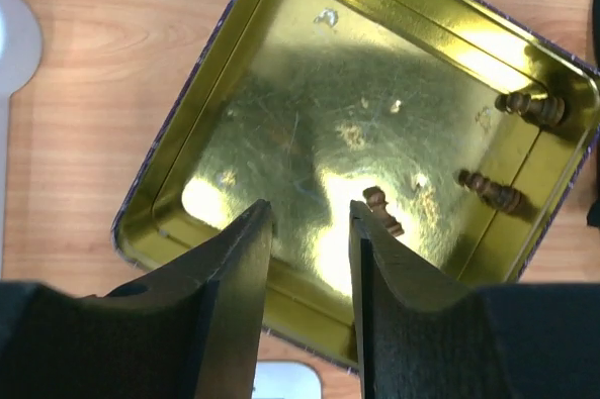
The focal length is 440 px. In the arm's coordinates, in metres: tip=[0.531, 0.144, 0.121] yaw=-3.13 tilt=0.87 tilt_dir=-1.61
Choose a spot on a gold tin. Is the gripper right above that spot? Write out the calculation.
Gold tin: at (358, 63)
Spot straight below the gripper: (307, 190)
Offset right in the image ≈ 0.027 m
Offset up in the image ≈ 0.069 m
Image right, in the arm's axes = (cos(yaw), sin(yaw)) = (cos(-3.13), sin(-3.13)) = (-1.000, -0.012)
Image up, in the arm's axes = (-sin(yaw), cos(yaw)) = (0.012, -1.000)
Move = offset right × image right + offset up × image up = 0.027 × (-1.000, -0.012) + 0.069 × (0.012, -1.000) = (-0.026, -0.069) m
Target = tip + move = (0.531, 0.144) + (-0.026, -0.069) = (0.505, 0.075) m
Distance to move = √((-0.026)² + (-0.069)²) = 0.074 m
Lined up (within 0.02 m)? 0.074 ≥ 0.02, so no
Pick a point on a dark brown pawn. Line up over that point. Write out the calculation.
Dark brown pawn: at (499, 196)
Spot straight below the gripper: (307, 190)
Offset right in the image ≈ 0.101 m
Offset up in the image ≈ -0.003 m
Image right, in the arm's axes = (cos(yaw), sin(yaw)) = (cos(-3.13), sin(-3.13)) = (-1.000, -0.012)
Image up, in the arm's axes = (-sin(yaw), cos(yaw)) = (0.012, -1.000)
Move = offset right × image right + offset up × image up = 0.101 × (-1.000, -0.012) + (-0.003) × (0.012, -1.000) = (-0.101, 0.002) m
Target = tip + move = (0.531, 0.144) + (-0.101, 0.002) = (0.430, 0.146) m
Distance to move = √((-0.101)² + 0.002²) = 0.101 m
Already lined up (within 0.02 m)? 0.101 ≥ 0.02, so no
